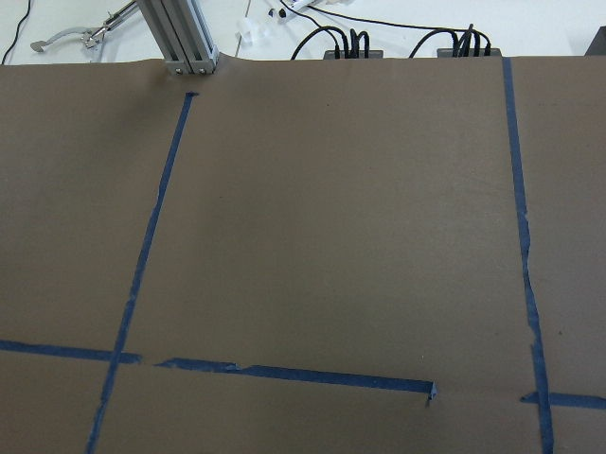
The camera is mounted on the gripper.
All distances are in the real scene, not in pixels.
Going straight from pixel (174, 105) to pixel (69, 80) covers 17.6 cm.
Relative to the camera, pixel (69, 80) is deeper than pixel (546, 296) by 21.0 cm.
As far as I can tell, pixel (174, 105) is 57.3 cm from the camera.
The distance between the lens and pixel (430, 148) is 49.8 cm.
